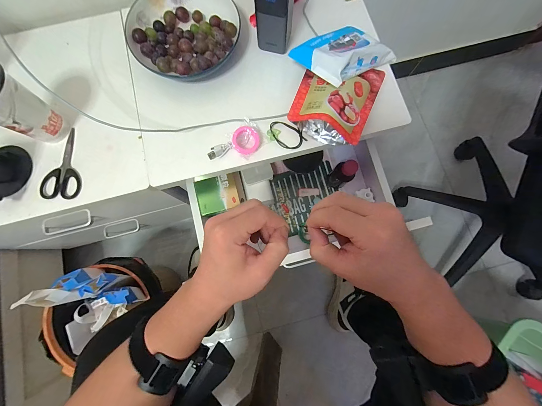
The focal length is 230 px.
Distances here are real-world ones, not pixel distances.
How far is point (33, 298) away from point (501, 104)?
5.081ft

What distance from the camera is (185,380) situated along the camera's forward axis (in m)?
0.25

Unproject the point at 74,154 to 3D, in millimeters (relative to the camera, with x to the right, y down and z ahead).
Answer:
(-347, -85, 414)

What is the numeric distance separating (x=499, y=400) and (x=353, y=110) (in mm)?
384

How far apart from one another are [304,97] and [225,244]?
0.31 m

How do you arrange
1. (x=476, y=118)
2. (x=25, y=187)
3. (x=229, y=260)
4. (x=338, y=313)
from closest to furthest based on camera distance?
(x=229, y=260)
(x=25, y=187)
(x=338, y=313)
(x=476, y=118)

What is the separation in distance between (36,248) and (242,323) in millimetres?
650

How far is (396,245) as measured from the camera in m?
0.20

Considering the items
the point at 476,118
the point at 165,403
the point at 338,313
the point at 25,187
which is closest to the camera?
the point at 165,403

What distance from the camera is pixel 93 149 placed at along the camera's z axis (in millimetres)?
411

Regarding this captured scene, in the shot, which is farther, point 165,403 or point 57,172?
point 57,172

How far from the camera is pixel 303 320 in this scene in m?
0.80

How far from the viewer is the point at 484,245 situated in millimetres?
685

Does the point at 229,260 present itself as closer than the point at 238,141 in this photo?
Yes

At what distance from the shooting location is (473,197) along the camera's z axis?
0.80m

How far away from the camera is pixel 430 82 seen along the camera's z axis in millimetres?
956

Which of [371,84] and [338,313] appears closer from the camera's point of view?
[371,84]

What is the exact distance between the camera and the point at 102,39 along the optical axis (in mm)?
453

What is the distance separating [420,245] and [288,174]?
2.049 ft

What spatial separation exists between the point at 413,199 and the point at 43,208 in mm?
1045

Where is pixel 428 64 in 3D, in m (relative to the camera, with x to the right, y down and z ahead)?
(0.620, -0.545, 0.924)

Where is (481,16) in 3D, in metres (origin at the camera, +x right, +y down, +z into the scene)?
(0.717, -0.636, 0.799)

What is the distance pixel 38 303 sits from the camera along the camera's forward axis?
498 mm
